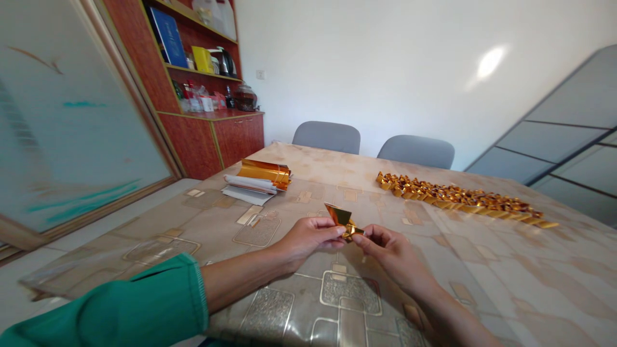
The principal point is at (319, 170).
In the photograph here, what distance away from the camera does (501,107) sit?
1.514 metres

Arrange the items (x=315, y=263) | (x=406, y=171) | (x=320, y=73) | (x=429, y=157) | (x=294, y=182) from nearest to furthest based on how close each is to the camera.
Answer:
(x=315, y=263) < (x=294, y=182) < (x=406, y=171) < (x=429, y=157) < (x=320, y=73)

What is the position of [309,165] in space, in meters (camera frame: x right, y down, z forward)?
(-0.043, -0.030, 0.624)

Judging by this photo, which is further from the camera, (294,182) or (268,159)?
(268,159)

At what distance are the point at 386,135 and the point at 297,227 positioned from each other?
1554mm

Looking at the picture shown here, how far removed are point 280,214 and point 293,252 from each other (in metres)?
0.164

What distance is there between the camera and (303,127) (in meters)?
0.891

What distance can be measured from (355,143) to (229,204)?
2.573 feet

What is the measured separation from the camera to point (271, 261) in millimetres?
188

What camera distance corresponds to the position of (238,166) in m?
0.523

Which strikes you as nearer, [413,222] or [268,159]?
[413,222]

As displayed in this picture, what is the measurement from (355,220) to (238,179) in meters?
0.320

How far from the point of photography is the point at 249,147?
167.2 cm

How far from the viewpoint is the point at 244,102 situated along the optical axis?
1521mm

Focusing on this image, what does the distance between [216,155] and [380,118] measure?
1.555m

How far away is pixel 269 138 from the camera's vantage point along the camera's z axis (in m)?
1.888

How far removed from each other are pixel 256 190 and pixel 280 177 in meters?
0.098

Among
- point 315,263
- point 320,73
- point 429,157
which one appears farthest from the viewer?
point 320,73

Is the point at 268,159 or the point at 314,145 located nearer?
the point at 268,159

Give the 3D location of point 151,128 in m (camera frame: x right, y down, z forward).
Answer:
(-1.214, -0.407, 1.091)

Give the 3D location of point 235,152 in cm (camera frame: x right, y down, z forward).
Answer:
(-81.1, -24.2, 145.3)

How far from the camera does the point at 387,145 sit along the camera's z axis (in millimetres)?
876

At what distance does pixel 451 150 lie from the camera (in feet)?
2.720
